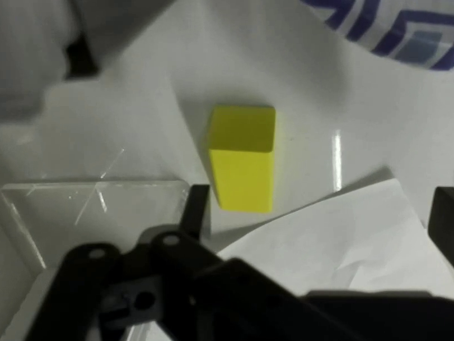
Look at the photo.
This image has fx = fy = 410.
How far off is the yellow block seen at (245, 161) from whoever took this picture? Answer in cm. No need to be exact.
Maybe 19 cm.

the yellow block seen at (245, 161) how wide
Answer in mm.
Approximately 30 mm.

